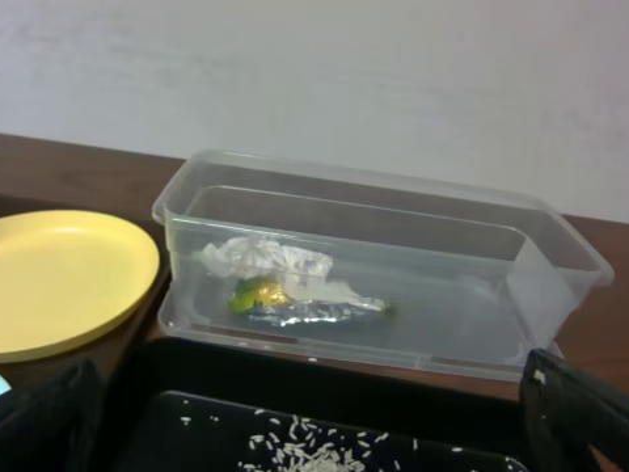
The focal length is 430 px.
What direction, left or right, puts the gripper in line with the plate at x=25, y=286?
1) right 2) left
2
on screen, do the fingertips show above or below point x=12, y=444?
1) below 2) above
2
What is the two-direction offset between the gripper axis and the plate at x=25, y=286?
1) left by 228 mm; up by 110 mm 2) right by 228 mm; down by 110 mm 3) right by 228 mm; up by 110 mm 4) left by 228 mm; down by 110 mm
4
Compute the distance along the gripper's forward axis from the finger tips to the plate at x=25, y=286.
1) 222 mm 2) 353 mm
1
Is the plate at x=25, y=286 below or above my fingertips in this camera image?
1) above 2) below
1
